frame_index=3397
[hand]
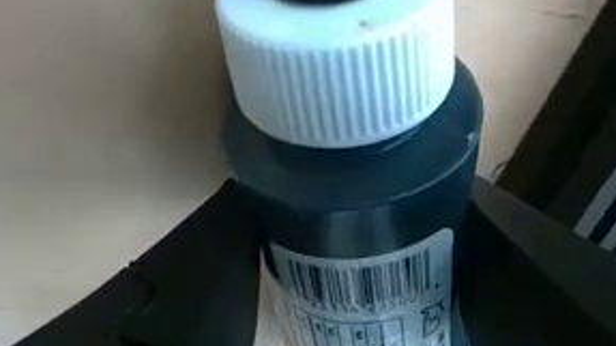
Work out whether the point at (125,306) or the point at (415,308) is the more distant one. The point at (415,308) sits farther back.
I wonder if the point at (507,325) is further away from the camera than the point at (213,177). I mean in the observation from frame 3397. no
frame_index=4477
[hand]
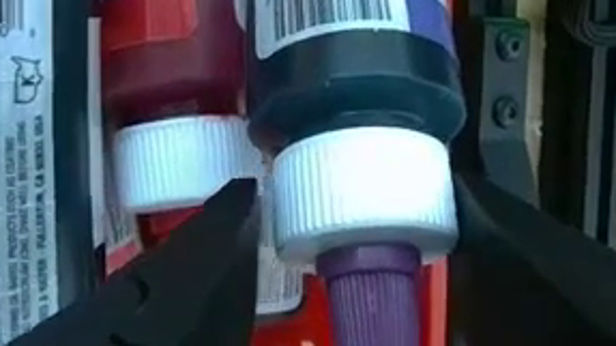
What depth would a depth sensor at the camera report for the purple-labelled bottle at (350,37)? Somewhere near 98 mm.
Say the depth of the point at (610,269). Estimated at 75 mm.
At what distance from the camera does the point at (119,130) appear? The depth is 113 mm.
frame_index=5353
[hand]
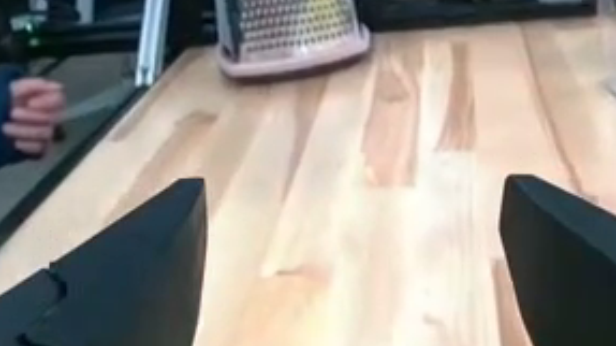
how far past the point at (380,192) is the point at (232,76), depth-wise Looks like 199 mm.
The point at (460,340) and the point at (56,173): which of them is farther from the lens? The more distant is the point at (56,173).
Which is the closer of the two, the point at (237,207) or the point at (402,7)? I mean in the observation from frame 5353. The point at (237,207) is the nearer one.
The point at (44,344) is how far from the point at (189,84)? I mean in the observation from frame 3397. Estimated: 49 mm.
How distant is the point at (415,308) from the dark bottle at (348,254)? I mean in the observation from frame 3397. Estimated: 15 mm.
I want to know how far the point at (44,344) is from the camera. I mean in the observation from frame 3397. Close to 62 mm.
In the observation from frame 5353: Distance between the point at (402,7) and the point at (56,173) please I'd say 411 mm.
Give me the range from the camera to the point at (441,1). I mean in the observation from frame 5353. I'd estimate 775 mm.
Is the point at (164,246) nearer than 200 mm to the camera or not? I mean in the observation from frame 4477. yes
